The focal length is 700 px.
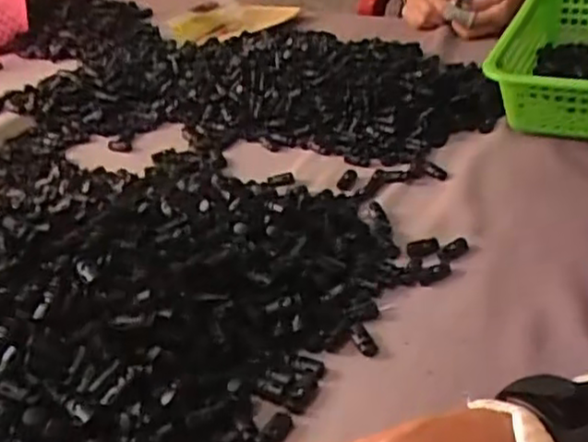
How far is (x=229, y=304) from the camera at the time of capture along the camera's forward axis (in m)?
0.53

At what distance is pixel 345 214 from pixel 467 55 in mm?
481

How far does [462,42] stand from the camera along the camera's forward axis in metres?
0.98

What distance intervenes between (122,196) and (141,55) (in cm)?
41.7

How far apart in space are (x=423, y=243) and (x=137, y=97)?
0.47 m

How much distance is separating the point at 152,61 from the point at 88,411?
59.6 cm

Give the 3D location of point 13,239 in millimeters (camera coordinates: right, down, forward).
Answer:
(-194, 12, 531)

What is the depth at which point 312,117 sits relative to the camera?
2.595 feet

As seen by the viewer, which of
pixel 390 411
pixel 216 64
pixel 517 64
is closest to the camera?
pixel 390 411

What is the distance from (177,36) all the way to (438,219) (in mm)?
593

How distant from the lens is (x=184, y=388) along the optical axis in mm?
483

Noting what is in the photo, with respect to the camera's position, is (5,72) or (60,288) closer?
(60,288)

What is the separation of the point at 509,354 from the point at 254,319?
0.19 m

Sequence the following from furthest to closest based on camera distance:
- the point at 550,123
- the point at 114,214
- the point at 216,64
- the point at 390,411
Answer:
the point at 216,64
the point at 550,123
the point at 114,214
the point at 390,411

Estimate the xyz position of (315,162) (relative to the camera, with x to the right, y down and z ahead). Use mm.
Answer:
(25, -63, 754)

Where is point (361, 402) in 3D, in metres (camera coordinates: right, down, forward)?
(0.048, 0.126, 0.492)

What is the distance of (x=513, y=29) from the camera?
789mm

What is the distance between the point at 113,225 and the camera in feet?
1.84

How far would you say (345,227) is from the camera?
0.62m

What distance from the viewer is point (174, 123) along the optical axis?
87.9 cm

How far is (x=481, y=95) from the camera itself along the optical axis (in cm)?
77.7

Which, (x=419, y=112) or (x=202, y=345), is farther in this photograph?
(x=419, y=112)
